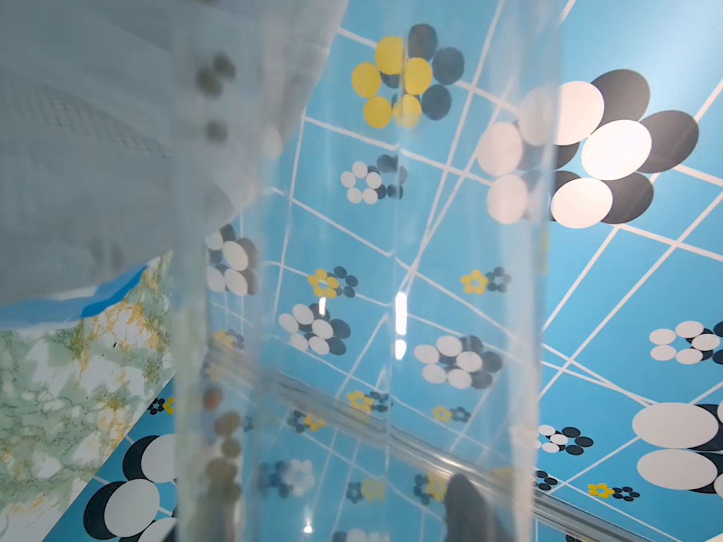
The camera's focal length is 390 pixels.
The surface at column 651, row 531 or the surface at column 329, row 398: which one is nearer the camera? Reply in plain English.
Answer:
Going with the surface at column 329, row 398.
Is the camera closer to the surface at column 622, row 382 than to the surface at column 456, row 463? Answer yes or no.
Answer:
No.
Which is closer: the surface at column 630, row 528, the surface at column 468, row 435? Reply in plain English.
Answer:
The surface at column 468, row 435, it seems.
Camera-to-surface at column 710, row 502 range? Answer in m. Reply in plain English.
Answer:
0.621 m, roughly.
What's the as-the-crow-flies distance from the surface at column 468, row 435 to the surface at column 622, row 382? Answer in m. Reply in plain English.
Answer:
Estimated: 0.539 m.
